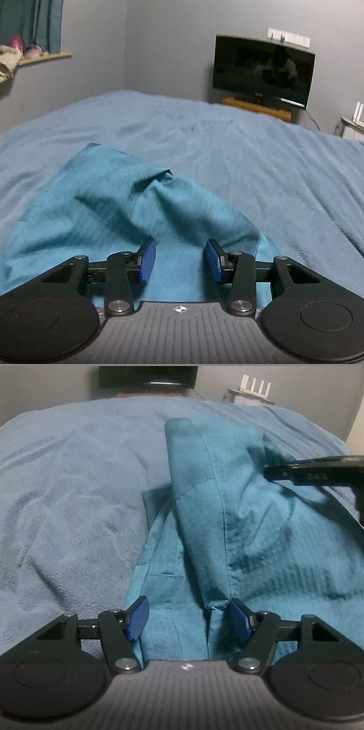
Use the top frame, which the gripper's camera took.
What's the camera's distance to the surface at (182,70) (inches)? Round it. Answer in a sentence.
In camera coordinates, the surface at (182,70) has a depth of 80 in.

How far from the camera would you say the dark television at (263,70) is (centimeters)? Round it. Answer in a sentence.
The camera sees the dark television at (263,70) at a depth of 150 cm.

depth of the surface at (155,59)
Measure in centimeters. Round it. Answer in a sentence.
The camera sees the surface at (155,59) at a depth of 213 cm.

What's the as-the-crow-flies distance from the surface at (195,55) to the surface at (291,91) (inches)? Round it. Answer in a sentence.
From the surface at (195,55) to the surface at (291,91) it is 41 in.

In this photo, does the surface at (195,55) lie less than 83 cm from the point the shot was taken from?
no

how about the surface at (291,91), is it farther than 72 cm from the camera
yes

